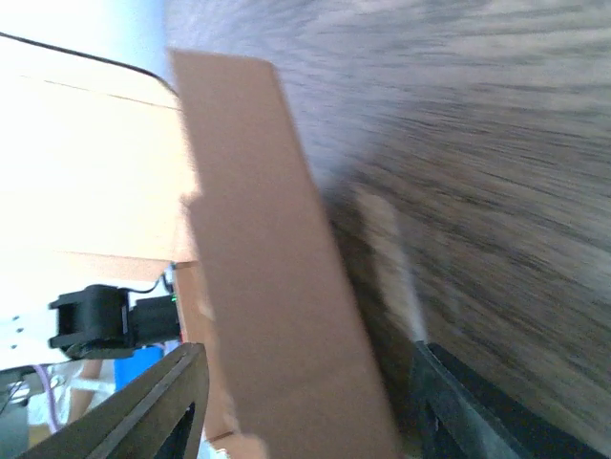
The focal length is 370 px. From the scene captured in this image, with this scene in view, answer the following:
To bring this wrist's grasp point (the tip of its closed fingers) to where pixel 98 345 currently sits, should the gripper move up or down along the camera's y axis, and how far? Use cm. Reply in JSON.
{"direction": "down", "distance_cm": 10.4}

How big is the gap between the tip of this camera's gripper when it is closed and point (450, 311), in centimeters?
4.2

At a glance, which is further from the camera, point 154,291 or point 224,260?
point 154,291

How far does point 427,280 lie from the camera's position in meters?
0.112

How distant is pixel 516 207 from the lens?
0.085 m

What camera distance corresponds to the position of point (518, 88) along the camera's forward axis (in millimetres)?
82

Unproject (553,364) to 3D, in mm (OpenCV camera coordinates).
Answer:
(54, 29, 79)

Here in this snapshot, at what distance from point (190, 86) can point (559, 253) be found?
9.5 centimetres

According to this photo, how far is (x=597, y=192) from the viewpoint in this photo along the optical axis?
0.070m

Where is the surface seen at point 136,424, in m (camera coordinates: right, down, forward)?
(-0.028, 0.033, 0.062)

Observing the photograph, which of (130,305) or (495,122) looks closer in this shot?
(495,122)

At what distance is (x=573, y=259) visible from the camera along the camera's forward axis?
7.5 cm

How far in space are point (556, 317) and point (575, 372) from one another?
0.036 feet

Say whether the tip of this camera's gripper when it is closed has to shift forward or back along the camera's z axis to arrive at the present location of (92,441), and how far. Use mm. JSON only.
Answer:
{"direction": "back", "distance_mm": 42}

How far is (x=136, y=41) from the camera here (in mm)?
642

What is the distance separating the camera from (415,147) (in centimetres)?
11.2

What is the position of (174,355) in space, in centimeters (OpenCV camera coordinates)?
(-2.9, 2.8, 8.4)

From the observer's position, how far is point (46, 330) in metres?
0.427

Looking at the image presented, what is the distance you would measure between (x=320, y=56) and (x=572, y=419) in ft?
0.488

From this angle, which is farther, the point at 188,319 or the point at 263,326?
the point at 188,319

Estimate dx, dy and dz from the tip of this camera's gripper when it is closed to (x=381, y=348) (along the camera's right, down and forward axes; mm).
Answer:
(26, 8, 38)

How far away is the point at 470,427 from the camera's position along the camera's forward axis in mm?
69

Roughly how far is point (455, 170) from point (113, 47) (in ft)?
2.332

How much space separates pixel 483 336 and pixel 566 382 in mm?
20

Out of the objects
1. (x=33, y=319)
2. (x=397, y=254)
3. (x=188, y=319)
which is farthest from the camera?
(x=33, y=319)

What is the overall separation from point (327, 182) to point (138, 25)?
0.649m

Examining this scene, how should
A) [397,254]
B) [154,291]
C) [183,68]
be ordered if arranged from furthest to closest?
[154,291]
[397,254]
[183,68]
